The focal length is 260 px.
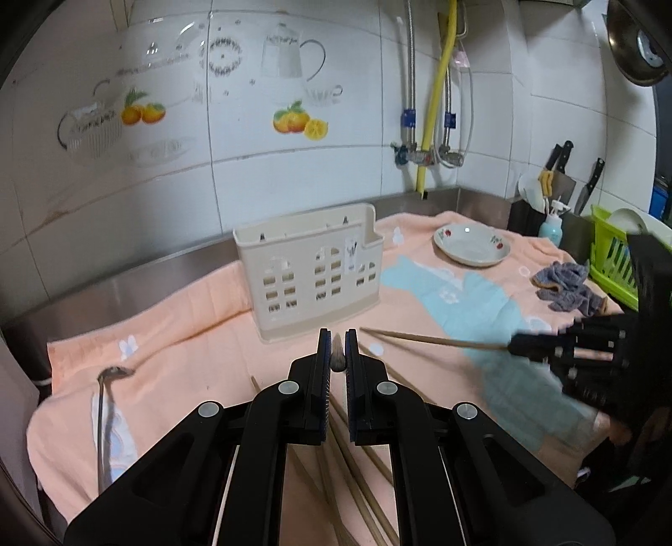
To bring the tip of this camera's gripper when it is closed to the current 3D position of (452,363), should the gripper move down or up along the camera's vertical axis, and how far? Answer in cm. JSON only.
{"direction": "down", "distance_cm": 8.0}

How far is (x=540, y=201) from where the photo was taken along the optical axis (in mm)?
545

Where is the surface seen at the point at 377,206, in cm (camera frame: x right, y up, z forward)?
(7.8, 13.1, 50.6)

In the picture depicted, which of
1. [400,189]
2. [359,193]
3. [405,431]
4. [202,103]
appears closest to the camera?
[405,431]

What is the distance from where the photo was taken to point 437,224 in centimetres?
58.6

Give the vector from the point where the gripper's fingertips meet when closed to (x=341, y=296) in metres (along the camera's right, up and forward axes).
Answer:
(0.004, 0.002, 0.216)

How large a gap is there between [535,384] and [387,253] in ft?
1.258

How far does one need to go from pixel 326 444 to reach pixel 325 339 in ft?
0.533

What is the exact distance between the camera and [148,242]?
0.295 metres

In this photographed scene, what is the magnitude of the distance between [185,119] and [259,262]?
0.228 m

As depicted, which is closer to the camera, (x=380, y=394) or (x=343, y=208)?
(x=380, y=394)

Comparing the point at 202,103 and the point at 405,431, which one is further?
the point at 202,103

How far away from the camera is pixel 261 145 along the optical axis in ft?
1.123

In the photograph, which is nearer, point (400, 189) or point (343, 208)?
point (343, 208)

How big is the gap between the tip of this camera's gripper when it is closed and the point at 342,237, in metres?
0.186

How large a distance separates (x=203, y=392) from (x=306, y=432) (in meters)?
0.249

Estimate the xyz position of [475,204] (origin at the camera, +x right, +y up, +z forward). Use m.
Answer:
(0.393, 0.193, 0.651)

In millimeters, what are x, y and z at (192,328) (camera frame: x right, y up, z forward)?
(-202, -79, 313)

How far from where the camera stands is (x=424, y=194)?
1.894 ft

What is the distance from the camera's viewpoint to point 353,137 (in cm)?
43.0

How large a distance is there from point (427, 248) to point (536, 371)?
1.171ft

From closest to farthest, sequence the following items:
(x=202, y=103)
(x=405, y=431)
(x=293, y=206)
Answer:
(x=405, y=431)
(x=202, y=103)
(x=293, y=206)

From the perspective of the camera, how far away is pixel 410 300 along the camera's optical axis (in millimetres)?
403

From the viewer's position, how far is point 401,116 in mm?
469

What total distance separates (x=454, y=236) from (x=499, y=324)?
299 millimetres

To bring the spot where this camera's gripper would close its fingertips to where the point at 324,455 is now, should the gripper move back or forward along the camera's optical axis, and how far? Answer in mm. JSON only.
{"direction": "forward", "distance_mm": 63}

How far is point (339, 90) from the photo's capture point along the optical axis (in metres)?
0.370
